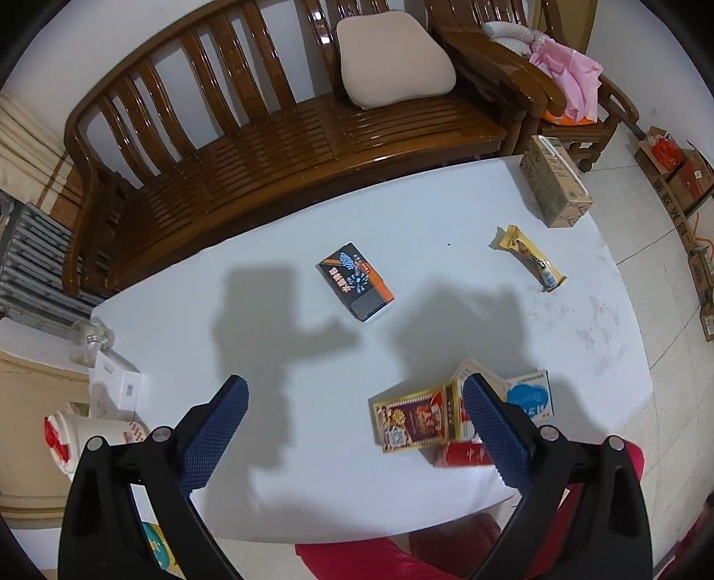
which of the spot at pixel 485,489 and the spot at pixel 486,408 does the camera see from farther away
spot at pixel 485,489
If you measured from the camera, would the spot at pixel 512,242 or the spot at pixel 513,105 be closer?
spot at pixel 512,242
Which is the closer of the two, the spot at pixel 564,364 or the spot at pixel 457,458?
spot at pixel 457,458
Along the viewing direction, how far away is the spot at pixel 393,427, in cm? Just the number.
27.2
